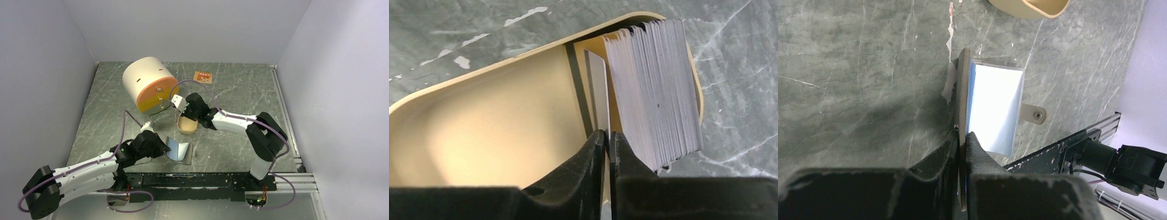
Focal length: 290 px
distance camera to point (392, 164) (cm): 17
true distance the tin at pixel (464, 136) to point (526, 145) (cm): 4
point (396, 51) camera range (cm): 17
